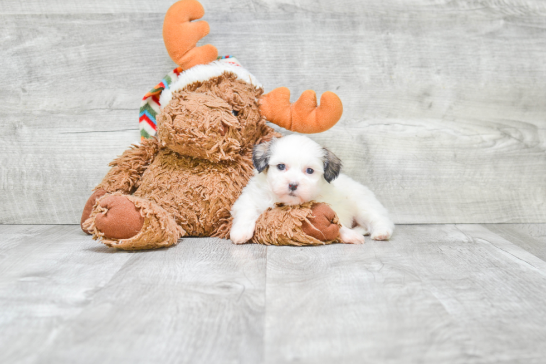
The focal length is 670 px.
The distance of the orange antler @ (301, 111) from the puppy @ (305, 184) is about 4.5 inches.
